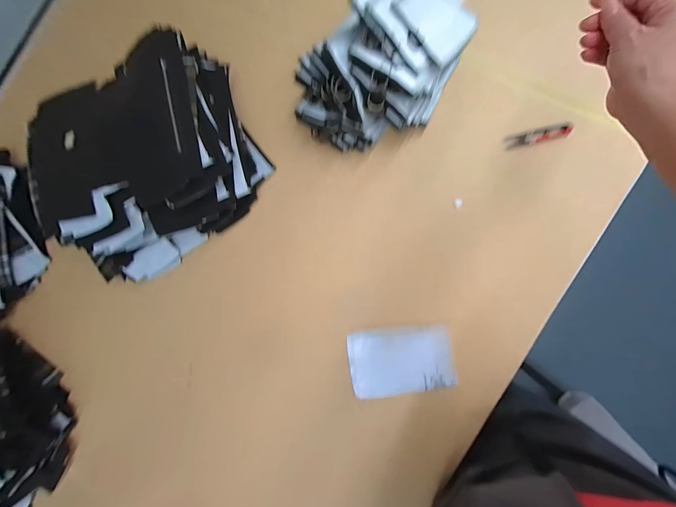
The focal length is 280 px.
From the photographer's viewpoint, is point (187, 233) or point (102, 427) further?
point (102, 427)

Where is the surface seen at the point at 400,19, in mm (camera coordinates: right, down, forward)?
(94, -353, 430)

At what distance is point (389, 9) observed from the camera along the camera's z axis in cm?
42.3

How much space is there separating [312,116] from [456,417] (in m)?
0.570

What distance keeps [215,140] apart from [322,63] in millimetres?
212

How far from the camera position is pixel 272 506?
0.531 m

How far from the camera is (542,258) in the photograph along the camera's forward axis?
487mm

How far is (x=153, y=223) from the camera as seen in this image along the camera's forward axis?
0.483 meters

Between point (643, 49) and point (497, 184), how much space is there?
246mm

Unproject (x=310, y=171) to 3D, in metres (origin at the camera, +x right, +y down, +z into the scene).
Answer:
(-0.054, -0.161, 0.556)

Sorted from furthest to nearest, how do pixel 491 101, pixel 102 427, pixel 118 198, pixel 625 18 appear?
pixel 102 427 → pixel 491 101 → pixel 118 198 → pixel 625 18

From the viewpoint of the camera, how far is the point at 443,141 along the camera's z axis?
1.724 feet

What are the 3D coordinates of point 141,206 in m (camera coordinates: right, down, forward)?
(-0.322, -0.077, 0.468)

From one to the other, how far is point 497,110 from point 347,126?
0.903 feet

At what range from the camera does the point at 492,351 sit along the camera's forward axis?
488 millimetres

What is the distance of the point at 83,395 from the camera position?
1.917ft

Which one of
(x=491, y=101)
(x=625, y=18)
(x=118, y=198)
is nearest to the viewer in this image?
(x=625, y=18)

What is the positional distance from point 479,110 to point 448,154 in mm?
96

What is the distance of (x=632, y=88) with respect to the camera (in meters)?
0.276

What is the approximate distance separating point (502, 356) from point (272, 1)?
2.605 ft

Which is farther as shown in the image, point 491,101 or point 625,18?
point 491,101

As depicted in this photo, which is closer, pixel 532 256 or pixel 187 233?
pixel 532 256

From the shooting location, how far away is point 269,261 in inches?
23.80
